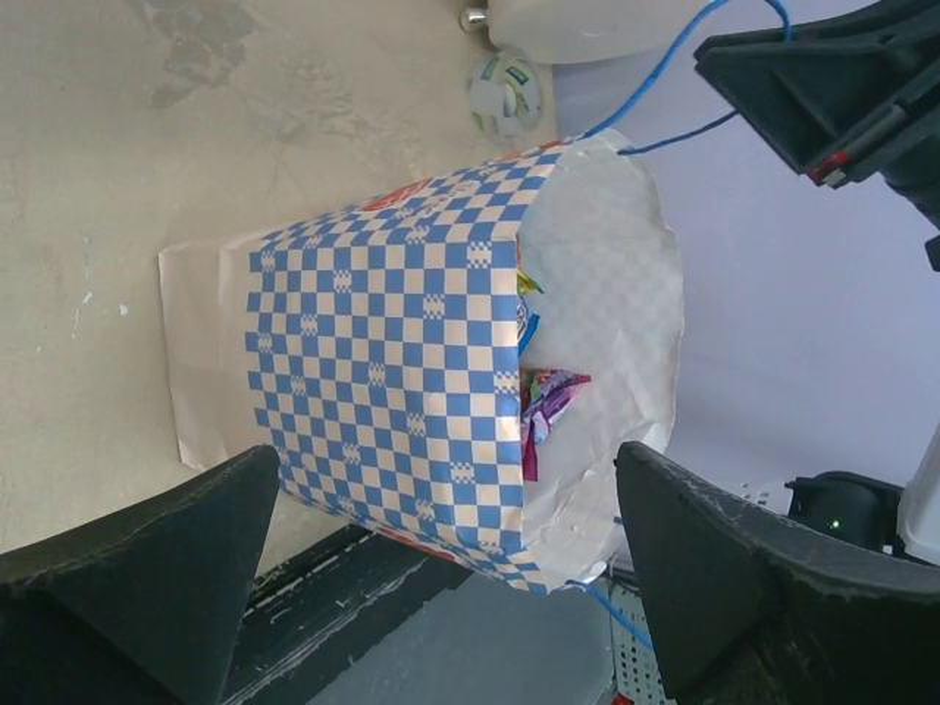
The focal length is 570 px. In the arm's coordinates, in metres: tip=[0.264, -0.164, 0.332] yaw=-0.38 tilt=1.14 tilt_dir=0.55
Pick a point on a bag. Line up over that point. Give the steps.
Bag: at (344, 338)
Where the gripper would land: (35, 393)
Gap right in the picture ~ 0.086 m
Gap up in the picture ~ 0.032 m
Picture right, in the arm's axes = (cos(yaw), sin(yaw)) = (cos(-0.38), sin(-0.38)) = (0.929, -0.371)
Picture up, in the arm's axes = (-sin(yaw), cos(yaw)) = (0.371, 0.929)
Move = gap right * picture right + gap up * picture up = 0.086 * (0.929, -0.371) + 0.032 * (0.371, 0.929) = (0.092, -0.002) m
Target = tip + move = (0.264, -0.164) + (0.092, -0.002) = (0.356, -0.166) m
Distance to move = sqrt(0.092**2 + (-0.002)**2) = 0.092 m
Lined up already (within 0.02 m)? 0.092 >= 0.02, so no
